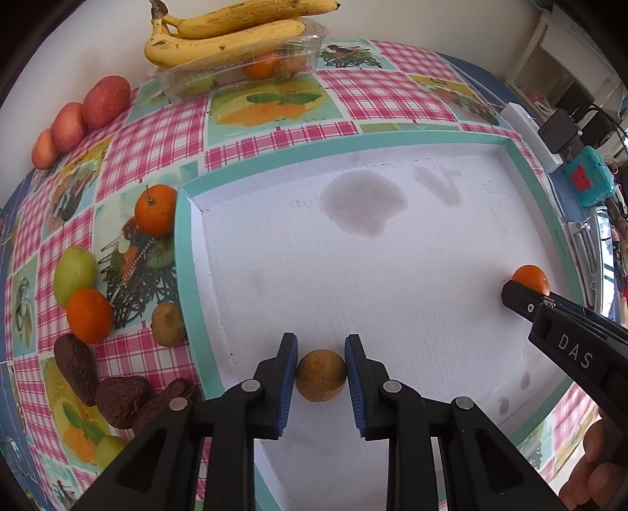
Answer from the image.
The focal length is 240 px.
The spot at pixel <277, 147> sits 16 centimeters from the camera.
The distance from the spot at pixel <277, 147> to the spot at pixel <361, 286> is 12 centimeters.
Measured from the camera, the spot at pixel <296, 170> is 15 centimeters away.
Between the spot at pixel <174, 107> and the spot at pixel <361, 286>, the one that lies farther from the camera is the spot at pixel <174, 107>.
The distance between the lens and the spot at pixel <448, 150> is 17 centimeters.
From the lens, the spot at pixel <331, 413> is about 12 centimeters away.
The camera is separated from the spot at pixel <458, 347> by 13 centimeters.
